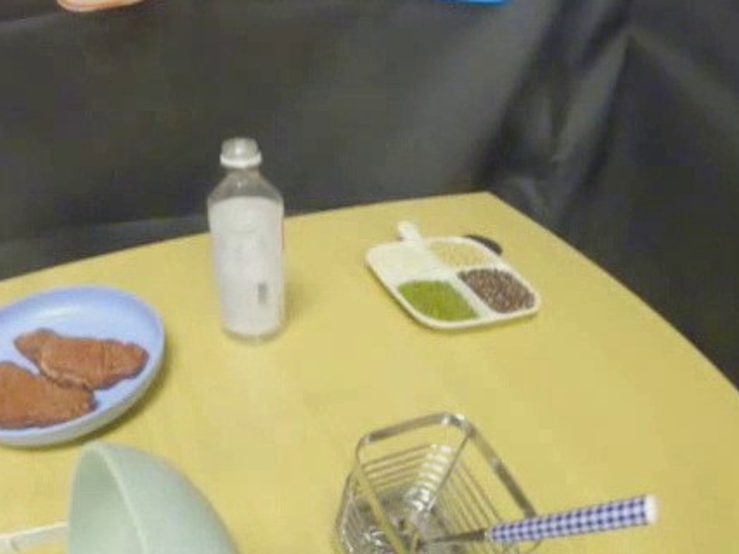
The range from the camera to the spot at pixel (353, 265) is 0.67 metres.
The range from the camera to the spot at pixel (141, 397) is 0.43 metres.
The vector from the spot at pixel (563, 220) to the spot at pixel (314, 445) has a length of 0.88 metres.
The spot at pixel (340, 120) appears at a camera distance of 0.81 metres.
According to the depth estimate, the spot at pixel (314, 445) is 0.40 metres from the camera.
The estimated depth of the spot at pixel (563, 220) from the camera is 1.10 metres.
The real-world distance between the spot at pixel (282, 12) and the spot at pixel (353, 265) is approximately 0.40 metres.
